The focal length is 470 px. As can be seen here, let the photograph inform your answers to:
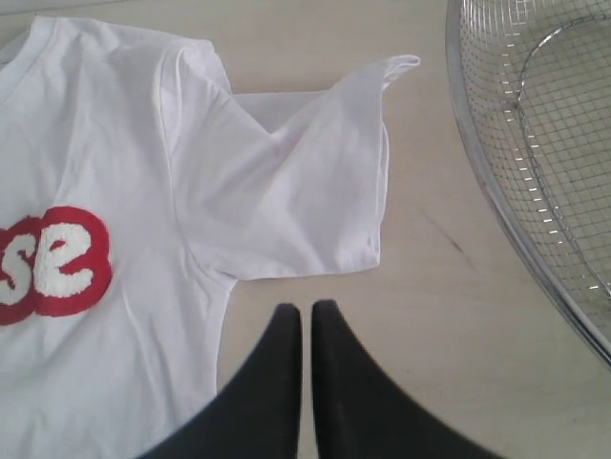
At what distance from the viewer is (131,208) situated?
1.018 ft

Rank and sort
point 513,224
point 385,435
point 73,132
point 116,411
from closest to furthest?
point 385,435
point 513,224
point 116,411
point 73,132

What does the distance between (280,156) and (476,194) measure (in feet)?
0.391

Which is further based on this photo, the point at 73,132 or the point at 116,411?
the point at 73,132

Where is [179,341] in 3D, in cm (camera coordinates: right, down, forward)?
(-7.2, 7.7, 27.2)

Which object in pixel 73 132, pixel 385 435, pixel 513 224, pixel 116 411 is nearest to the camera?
pixel 385 435

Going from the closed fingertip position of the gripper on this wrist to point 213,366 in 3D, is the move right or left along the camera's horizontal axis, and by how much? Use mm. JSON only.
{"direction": "left", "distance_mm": 53}

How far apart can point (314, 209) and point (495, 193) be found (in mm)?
104

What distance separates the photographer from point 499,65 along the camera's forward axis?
29.9cm

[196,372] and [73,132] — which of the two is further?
[73,132]

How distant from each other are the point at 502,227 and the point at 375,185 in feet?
0.271

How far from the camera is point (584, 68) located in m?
0.292

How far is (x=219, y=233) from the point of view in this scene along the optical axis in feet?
0.952

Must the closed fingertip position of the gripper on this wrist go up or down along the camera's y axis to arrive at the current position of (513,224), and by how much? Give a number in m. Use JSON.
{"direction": "up", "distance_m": 0.027}

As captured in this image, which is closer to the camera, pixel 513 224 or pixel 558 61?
pixel 513 224

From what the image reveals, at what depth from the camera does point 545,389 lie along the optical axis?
9.09 inches

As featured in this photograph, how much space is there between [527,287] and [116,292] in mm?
236

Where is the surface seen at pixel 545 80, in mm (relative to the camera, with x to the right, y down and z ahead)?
(149, -79, 294)

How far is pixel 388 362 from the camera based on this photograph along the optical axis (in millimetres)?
250

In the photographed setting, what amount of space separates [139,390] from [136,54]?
236mm

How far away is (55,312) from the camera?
0.287 m

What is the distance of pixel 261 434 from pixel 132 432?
0.231 metres

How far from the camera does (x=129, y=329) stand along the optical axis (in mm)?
279

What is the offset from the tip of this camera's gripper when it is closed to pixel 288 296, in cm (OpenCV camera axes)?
(-1.1, 1.8, 15.5)

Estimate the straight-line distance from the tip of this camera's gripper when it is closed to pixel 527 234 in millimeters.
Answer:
123

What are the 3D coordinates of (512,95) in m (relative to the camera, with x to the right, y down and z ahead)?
(0.128, -0.070, 0.293)

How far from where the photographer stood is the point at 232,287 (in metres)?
0.283
